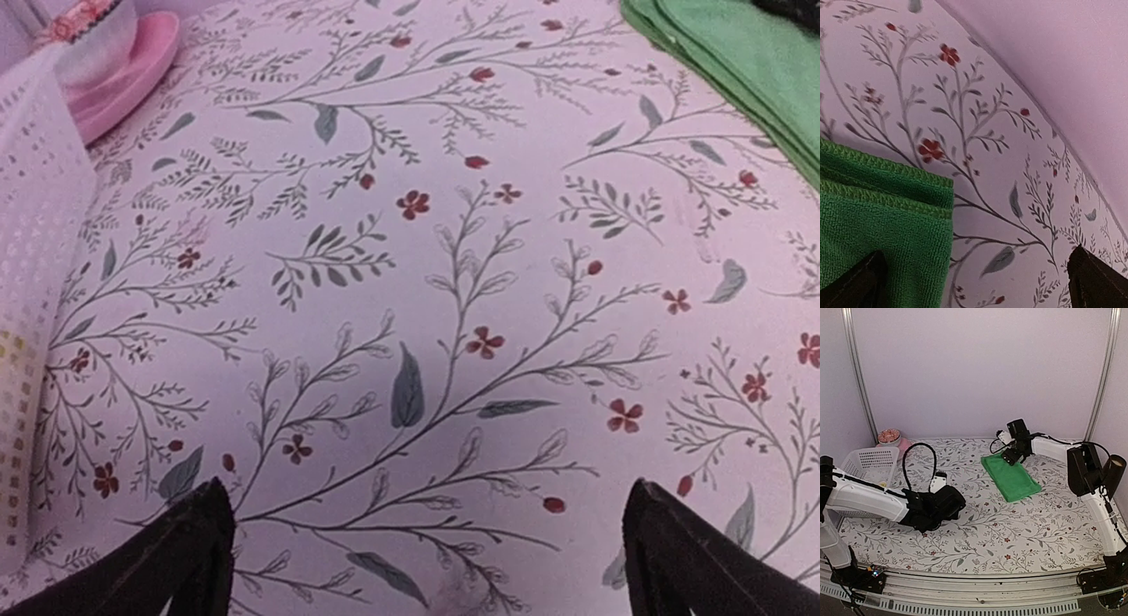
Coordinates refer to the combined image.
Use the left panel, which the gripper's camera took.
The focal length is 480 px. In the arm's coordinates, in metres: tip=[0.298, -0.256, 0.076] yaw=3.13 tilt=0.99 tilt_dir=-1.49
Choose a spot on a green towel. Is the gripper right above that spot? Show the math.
Green towel: pixel (780, 80)
Going straight down, the gripper lands at: (457, 521)
Gap right in the image: about 0.212 m
Gap up in the image: about 0.211 m
Image right, in the arm's axes = (cos(yaw), sin(yaw)) = (cos(3.13), sin(3.13)) = (-1.000, 0.012)
Image up, in the arm's axes = (-sin(yaw), cos(yaw)) = (-0.012, -1.000)
Move = gap right * image right + gap up * image up = 0.212 * (-1.000, 0.012) + 0.211 * (-0.012, -1.000) = (-0.215, -0.208) m
Goal = tip + move = (0.298, -0.256) + (-0.215, -0.208) = (0.083, -0.464) m
Distance to move = sqrt((-0.215)^2 + (-0.208)^2) = 0.299 m
Lined up (within 0.02 m)? 0.299 >= 0.02, so no
